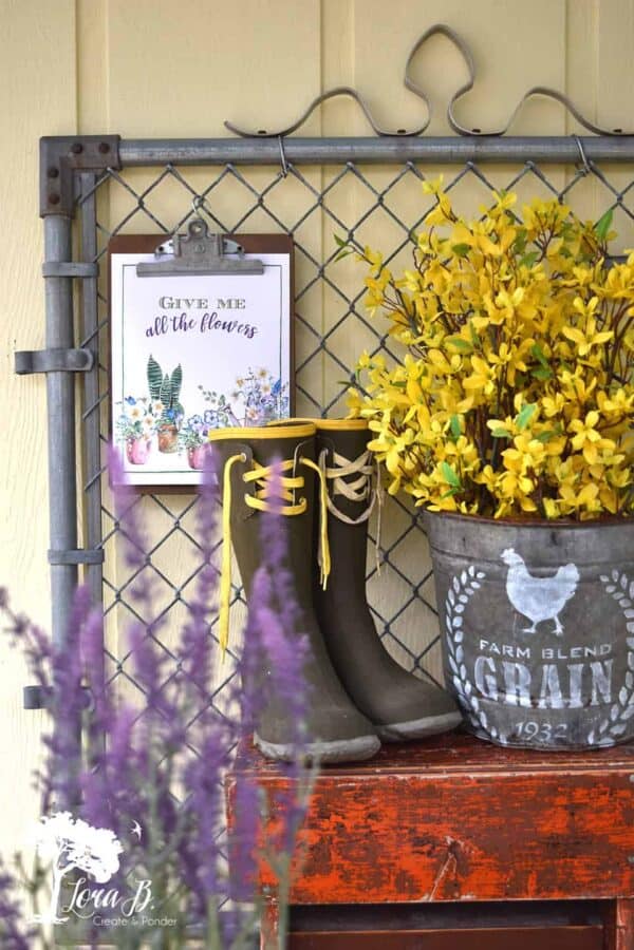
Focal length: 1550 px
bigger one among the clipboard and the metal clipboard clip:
clipboard
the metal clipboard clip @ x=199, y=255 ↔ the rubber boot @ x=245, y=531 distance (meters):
0.41
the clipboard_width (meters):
0.24
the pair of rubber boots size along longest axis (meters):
0.39
